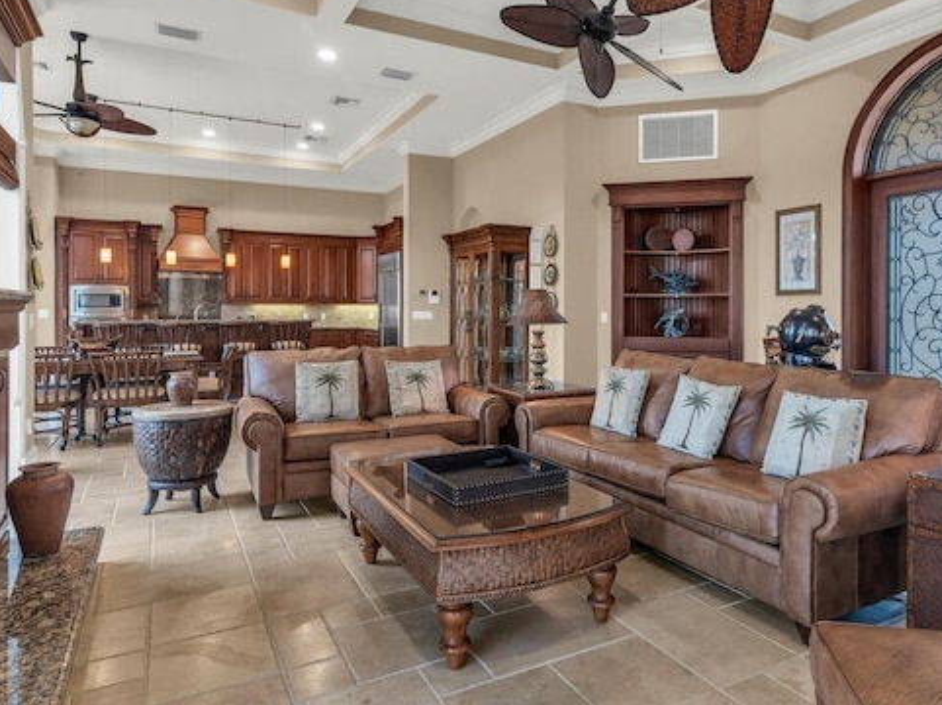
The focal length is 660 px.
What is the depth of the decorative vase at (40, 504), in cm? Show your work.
Endpoints: (40, 461), (40, 558)
Physical size ≈ 40.7 cm
Size in the image = 558 - 461 = 97 px
Depth = focal length · physical size / size in the image = 660 · 40.7 / 97 = 276.9 cm
